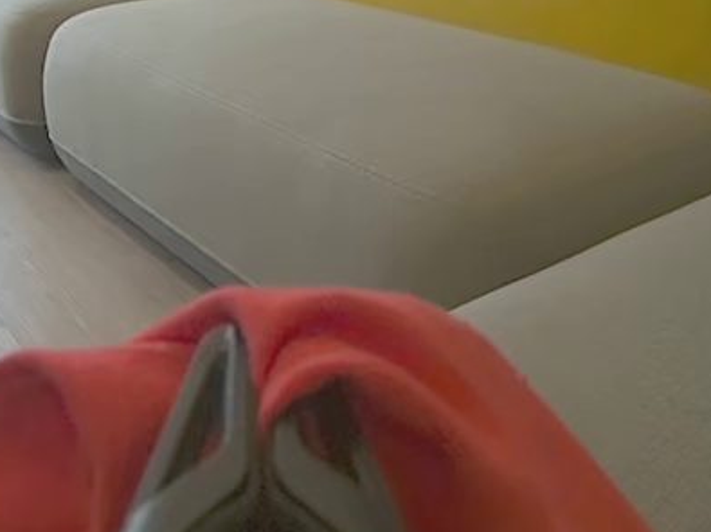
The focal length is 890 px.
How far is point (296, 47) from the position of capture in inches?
50.54

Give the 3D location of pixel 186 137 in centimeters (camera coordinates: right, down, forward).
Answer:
(-24.4, -18.4, 123.7)

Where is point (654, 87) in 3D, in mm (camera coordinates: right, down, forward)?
(381, -231, 1157)

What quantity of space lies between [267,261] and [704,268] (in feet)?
1.93

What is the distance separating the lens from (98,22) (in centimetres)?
153.5

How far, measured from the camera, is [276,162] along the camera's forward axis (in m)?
1.07

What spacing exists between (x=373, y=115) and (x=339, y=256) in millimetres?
178

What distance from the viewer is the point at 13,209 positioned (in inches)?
65.79

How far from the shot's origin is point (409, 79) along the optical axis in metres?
1.13

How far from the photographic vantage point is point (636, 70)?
1243 millimetres

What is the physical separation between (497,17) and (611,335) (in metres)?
0.99

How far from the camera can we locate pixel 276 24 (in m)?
1.40

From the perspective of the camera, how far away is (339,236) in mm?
991

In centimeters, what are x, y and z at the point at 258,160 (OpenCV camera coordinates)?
(-12.4, -13.2, 109.4)

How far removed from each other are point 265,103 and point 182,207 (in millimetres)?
249

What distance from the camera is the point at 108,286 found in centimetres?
139.8
